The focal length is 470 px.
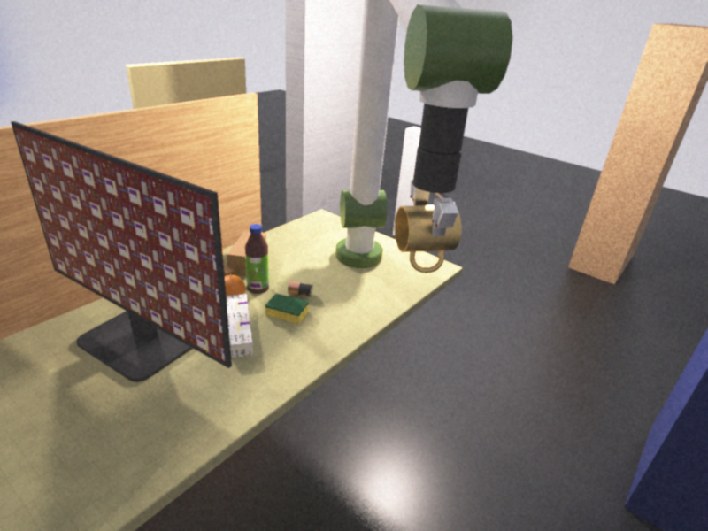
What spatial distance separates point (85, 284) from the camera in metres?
1.06

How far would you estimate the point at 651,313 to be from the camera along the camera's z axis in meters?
2.51

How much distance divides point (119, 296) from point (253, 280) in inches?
12.69

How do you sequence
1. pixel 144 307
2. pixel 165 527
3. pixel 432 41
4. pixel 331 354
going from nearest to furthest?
pixel 432 41 < pixel 144 307 < pixel 331 354 < pixel 165 527

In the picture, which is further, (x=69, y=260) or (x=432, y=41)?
(x=69, y=260)

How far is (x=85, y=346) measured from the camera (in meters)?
1.01

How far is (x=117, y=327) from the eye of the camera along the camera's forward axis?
41.97 inches

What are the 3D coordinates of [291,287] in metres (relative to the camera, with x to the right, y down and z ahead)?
(-0.162, 0.056, 1.226)

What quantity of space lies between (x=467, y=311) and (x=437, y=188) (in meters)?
1.78

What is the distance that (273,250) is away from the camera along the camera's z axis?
4.733 ft

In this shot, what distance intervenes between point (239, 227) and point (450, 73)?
1421mm

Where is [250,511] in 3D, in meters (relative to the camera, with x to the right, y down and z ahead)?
(-0.311, 0.744, 1.429)

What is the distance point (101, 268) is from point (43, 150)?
252 mm

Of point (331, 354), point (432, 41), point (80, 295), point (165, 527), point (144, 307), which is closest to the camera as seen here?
point (432, 41)

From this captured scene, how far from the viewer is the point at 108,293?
1018 mm

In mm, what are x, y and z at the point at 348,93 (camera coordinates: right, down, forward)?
(-30, -911, 2506)

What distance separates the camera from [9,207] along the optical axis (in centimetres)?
125.3

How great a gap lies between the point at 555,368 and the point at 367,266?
1.19 meters

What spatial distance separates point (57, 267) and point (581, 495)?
66.26 inches

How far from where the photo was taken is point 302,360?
3.380 feet

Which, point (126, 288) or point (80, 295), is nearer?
point (126, 288)

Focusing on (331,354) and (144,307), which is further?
(331,354)

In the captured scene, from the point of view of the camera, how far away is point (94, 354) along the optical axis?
99.0 centimetres
